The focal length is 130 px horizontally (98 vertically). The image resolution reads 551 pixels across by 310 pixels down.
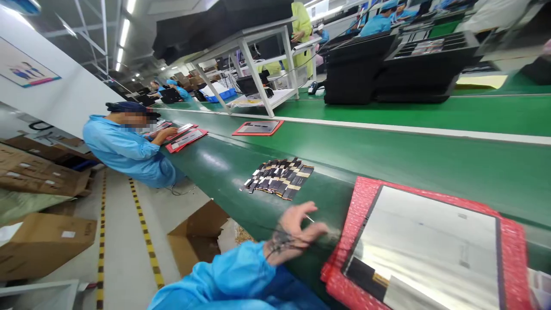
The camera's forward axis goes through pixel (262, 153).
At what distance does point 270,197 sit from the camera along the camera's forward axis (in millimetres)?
410

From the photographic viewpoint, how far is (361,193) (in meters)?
0.31

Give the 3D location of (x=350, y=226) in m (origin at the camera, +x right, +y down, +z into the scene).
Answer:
(0.178, 0.194, 0.269)

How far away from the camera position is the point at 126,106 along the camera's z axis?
3.031 feet

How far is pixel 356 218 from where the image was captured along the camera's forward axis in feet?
0.90

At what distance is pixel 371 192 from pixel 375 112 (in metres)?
0.56

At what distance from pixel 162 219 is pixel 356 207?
1579mm

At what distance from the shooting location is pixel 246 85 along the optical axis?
979 mm

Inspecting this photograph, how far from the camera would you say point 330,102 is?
76.6 cm

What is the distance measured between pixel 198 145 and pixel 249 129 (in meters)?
0.35

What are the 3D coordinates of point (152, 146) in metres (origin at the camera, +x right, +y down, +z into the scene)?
(-0.831, -0.079, 1.008)

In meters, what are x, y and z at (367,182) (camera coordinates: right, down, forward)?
(0.254, 0.093, 0.324)

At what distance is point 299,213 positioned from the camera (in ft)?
0.87

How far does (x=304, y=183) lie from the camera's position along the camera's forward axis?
16.20 inches

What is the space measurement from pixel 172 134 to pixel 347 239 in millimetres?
1340

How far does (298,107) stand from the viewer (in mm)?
1031
